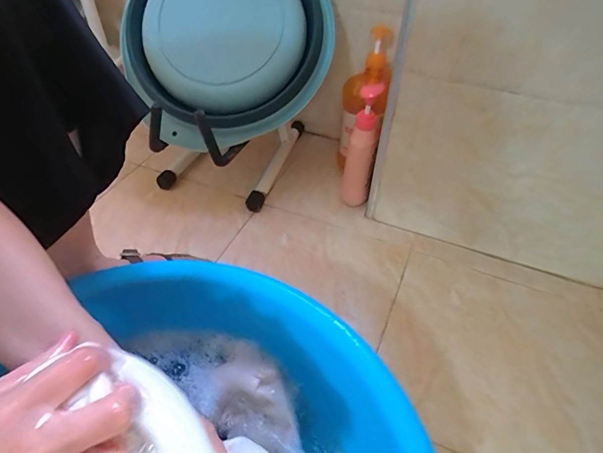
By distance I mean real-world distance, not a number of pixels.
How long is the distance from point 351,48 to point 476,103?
1.130 feet

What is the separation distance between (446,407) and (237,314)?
0.296m

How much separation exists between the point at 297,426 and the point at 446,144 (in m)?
0.444

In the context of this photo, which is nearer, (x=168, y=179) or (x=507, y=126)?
(x=507, y=126)

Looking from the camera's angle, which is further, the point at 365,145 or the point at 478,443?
the point at 365,145

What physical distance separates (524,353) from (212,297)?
0.442 meters

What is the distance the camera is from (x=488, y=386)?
522 mm

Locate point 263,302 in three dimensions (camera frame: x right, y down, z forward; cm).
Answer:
(-4.1, 8.1, 42.2)

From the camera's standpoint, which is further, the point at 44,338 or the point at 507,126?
the point at 507,126

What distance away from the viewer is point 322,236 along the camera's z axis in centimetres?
71.1

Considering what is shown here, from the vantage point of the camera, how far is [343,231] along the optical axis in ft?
2.376

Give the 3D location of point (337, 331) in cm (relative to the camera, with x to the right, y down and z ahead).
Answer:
(3.6, 10.4, 39.1)

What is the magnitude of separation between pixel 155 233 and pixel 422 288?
0.474 metres

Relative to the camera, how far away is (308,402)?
1.442 feet

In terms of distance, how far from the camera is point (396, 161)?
65.0cm

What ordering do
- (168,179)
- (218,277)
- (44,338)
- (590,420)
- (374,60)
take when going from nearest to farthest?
1. (44,338)
2. (218,277)
3. (590,420)
4. (374,60)
5. (168,179)

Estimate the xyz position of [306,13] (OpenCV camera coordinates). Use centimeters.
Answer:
(0.8, -36.2, 66.9)

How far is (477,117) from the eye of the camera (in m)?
0.559

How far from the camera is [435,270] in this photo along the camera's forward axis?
2.152 feet

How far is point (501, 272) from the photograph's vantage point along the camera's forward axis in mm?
662

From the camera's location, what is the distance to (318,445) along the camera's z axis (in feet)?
1.378

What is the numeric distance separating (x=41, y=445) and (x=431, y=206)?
0.612 meters

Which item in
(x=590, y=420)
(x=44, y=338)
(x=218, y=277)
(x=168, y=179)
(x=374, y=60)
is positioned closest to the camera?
(x=44, y=338)
